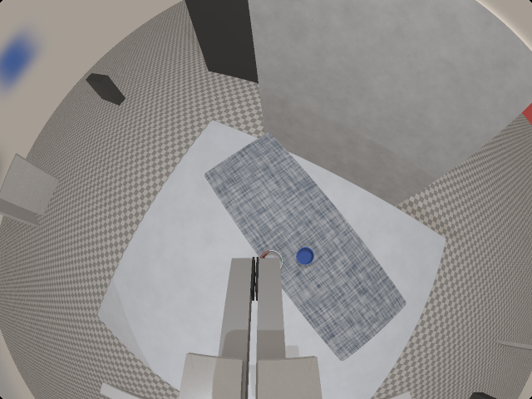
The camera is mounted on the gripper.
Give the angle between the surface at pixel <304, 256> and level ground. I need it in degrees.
0

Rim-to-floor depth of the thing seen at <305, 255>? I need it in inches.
0.9

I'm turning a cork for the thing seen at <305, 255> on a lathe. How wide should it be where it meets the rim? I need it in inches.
1.4

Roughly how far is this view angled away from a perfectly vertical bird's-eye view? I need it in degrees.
19

